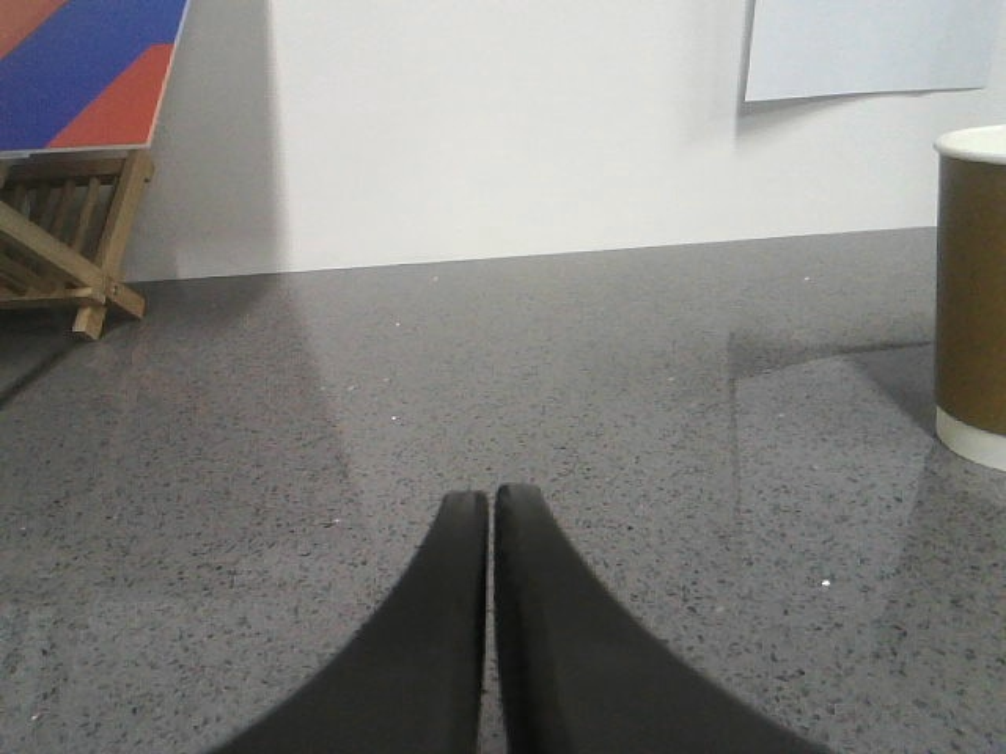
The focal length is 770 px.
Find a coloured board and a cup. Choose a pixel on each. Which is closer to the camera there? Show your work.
Coloured board: pixel (113, 113), depth ~ 45.4 cm
Cup: pixel (972, 299), depth ~ 31.4 cm
Compare the depths: 31.4 < 45.4
Answer: cup
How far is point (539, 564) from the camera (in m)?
0.092
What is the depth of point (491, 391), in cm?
41.1
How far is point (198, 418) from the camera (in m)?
0.408
